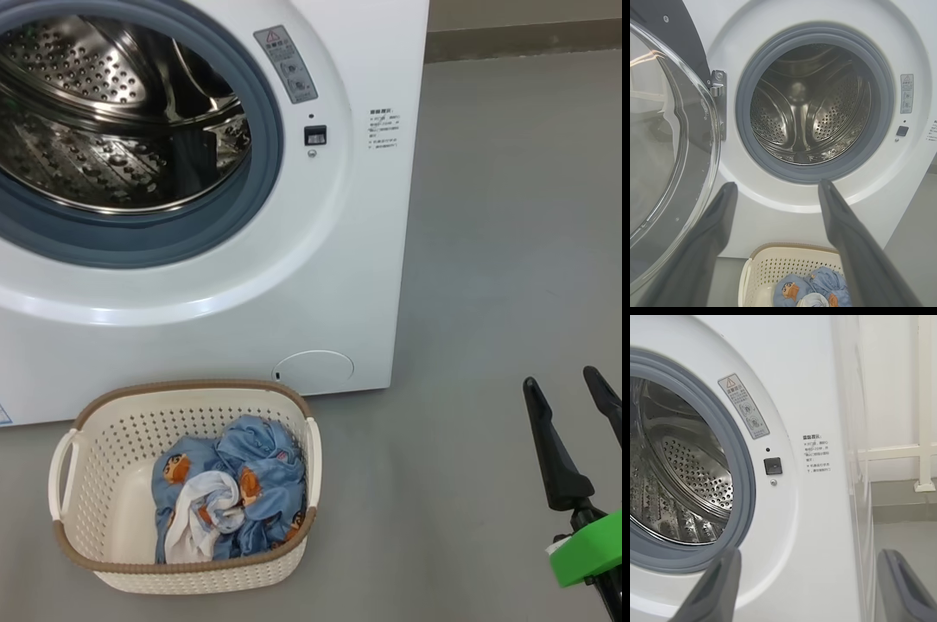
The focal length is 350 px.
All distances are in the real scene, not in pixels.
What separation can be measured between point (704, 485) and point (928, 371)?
0.832 meters

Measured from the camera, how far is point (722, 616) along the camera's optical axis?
0.082m

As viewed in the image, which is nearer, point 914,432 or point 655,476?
point 655,476

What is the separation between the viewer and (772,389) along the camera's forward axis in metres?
0.419

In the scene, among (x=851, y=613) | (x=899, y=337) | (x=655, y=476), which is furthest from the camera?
(x=899, y=337)

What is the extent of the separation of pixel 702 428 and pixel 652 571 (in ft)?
1.219

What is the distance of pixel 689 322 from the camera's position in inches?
17.27

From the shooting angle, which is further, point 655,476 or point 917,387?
point 917,387

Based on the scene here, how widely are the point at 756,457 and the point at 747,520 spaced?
9.7 cm

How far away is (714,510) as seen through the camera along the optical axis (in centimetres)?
92.8

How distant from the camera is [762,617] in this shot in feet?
1.726

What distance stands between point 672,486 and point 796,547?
0.540 m

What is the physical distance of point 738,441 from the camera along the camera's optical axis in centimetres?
46.8

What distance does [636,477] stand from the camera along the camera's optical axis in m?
0.837

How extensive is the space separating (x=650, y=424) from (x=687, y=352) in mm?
493

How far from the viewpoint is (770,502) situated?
1.584 feet

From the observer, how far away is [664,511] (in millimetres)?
843

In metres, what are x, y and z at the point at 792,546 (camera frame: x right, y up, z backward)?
(0.010, -0.107, -0.473)

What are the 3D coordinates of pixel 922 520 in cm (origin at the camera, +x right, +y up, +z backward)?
(49.7, -18.5, -121.8)

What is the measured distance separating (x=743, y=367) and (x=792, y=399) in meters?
0.072

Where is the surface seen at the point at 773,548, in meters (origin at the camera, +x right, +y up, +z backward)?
(-0.016, -0.117, -0.502)

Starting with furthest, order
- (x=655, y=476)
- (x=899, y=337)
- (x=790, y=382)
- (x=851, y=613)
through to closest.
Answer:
(x=899, y=337) → (x=655, y=476) → (x=851, y=613) → (x=790, y=382)
